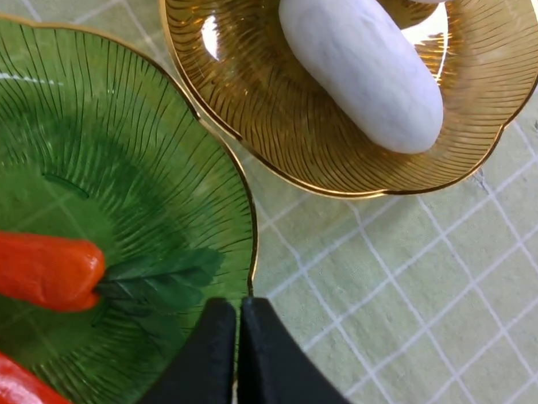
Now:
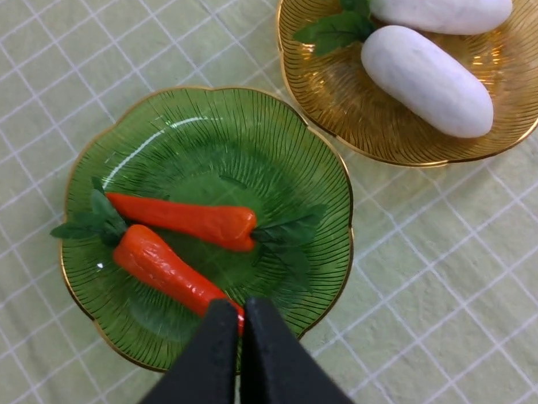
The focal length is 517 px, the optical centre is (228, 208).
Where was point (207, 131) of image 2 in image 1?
[23, 93]
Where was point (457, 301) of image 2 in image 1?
[364, 369]
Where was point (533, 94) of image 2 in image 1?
[482, 101]
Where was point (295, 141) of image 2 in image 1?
[175, 131]
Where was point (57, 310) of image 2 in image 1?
out of view
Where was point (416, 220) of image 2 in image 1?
[326, 260]
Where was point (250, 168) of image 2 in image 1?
[95, 164]
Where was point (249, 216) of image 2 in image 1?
[93, 263]
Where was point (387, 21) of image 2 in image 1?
out of view
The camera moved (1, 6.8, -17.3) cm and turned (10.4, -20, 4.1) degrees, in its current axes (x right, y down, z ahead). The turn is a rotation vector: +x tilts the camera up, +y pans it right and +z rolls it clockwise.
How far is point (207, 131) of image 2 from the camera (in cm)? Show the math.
In image 1: (23, 93)
Lens distortion: small
With the camera's turn undone = (23, 93) rotated by (-10.4, 20, -4.1) degrees = (212, 201)
Shift in y = 201 - 131 = 70 px
Pixels from centre = 201 - 208 = -7 px
Depth = (focal length · move down - pixels from centre · move ahead) / shift = (517 · 6.8 - (-7) · (-17.3)) / 70 = (3515.6 - 121.1) / 70 = 3394.5 / 70 = 48.5 cm
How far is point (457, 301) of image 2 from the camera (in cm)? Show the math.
In image 1: (364, 369)
Lens distortion: small
With the camera's turn undone = (364, 369) rotated by (-10.4, 20, -4.1) degrees = (630, 503)
Shift in y = 503 - 301 = 202 px
Pixels from centre = 503 - 208 = 295 px
Depth = (focal length · move down - pixels from centre · move ahead) / shift = (517 · 6.8 - 295 · (-17.3)) / 202 = (3515.6 - (-5103.5)) / 202 = 8619.1 / 202 = 42.7 cm
